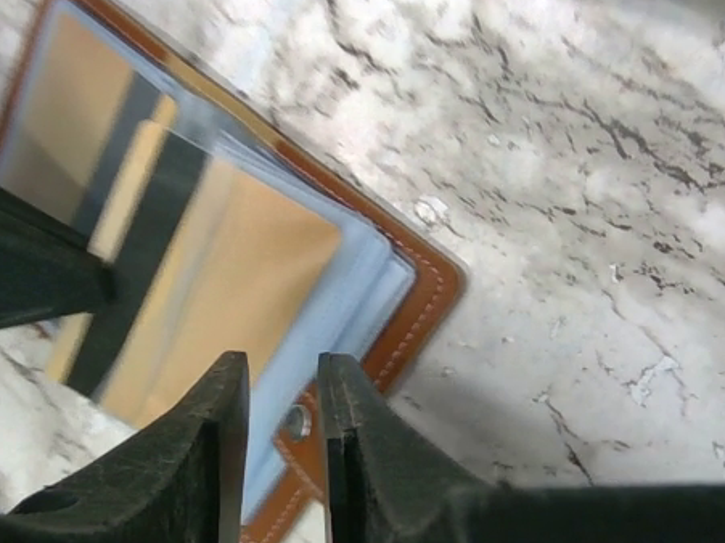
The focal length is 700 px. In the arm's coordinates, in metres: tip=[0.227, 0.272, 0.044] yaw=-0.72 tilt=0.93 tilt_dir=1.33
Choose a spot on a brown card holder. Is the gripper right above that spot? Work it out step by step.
Brown card holder: at (438, 289)
Where the gripper would land: (355, 342)
Offset right in the image ≈ 0.023 m
Offset up in the image ≈ 0.015 m
Image right, in the arm's axes = (cos(yaw), sin(yaw)) = (cos(-0.72), sin(-0.72)) = (0.752, -0.659)
Image up, in the arm's axes = (-sin(yaw), cos(yaw)) = (0.659, 0.752)
Move = offset right · image right + offset up · image up = 0.023 · (0.752, -0.659) + 0.015 · (0.659, 0.752) = (0.027, -0.004) m
New position = tip + move = (0.227, 0.272) + (0.027, -0.004) = (0.254, 0.268) m
Length of the move = √(0.027² + (-0.004)²) = 0.027 m
Lined up (within 0.02 m)? 0.027 ≥ 0.02, so no
